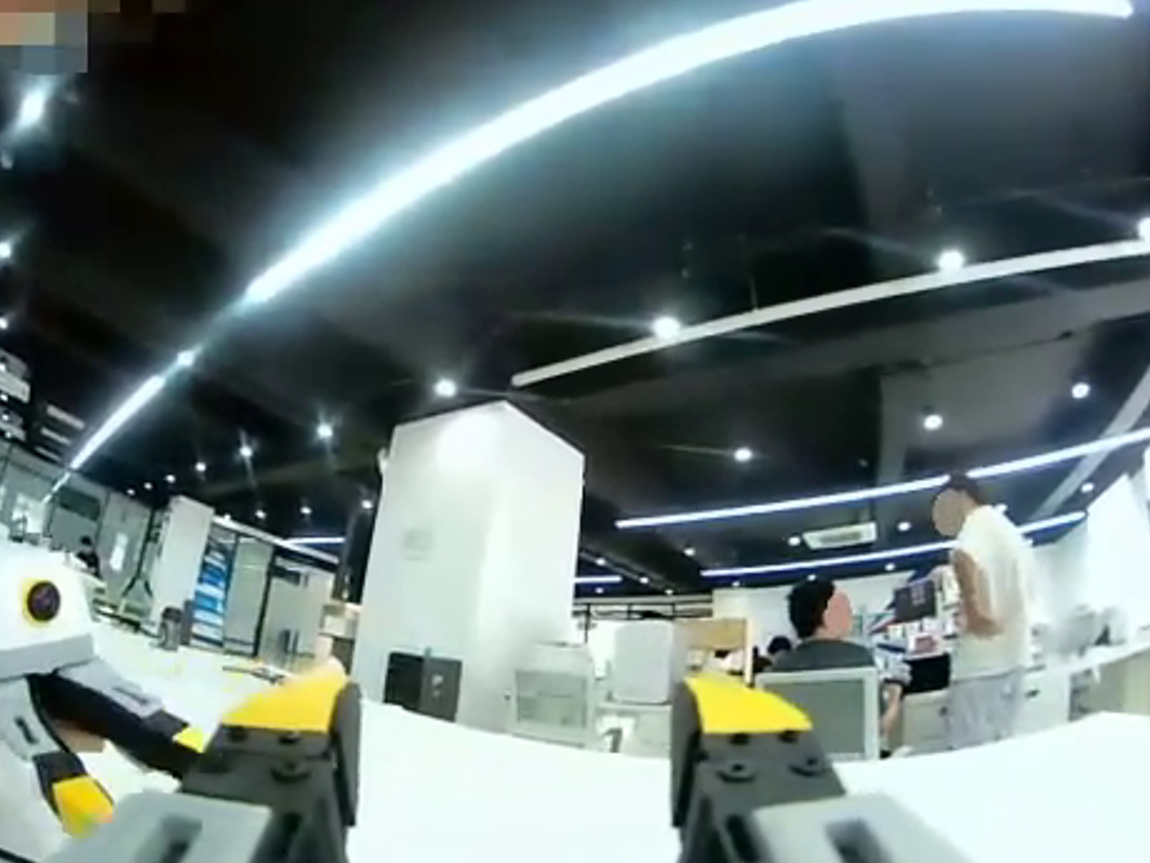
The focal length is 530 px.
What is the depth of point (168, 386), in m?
4.05
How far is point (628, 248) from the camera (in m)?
2.53
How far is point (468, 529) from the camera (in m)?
3.06
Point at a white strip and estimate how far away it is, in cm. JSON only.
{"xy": [833, 298], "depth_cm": 222.7}
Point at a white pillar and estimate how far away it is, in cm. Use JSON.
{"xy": [478, 524], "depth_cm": 303.2}
